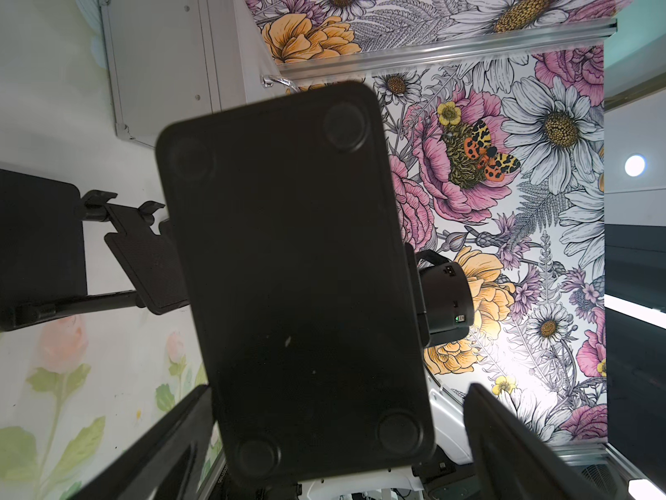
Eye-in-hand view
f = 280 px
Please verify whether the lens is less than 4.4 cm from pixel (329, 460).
nope
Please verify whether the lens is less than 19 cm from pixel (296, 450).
yep
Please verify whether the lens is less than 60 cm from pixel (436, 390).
yep
